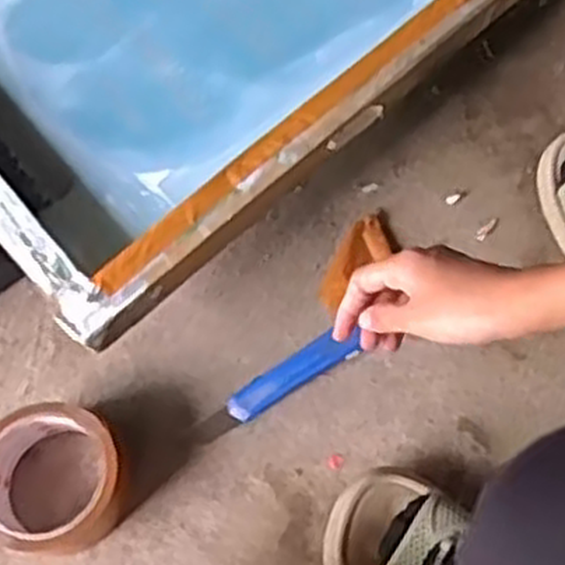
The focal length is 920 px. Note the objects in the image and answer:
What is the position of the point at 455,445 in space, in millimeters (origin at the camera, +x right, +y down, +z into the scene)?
(123, 115, 646)

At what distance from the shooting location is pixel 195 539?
2.115ft

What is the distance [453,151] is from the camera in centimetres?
72.2

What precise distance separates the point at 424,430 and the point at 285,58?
0.958 feet

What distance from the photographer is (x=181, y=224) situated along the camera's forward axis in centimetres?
60.8

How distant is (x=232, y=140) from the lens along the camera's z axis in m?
0.662

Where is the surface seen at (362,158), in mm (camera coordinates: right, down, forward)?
(65, -99, 727)

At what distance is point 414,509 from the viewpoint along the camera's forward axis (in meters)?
0.595

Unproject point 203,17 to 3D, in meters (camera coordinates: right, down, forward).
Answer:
(-0.059, -0.202, 0.699)

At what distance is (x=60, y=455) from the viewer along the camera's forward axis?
667 millimetres

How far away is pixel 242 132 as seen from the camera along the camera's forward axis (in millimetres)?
664

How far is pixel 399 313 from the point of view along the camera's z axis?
0.508 meters

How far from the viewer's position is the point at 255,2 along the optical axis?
0.700m
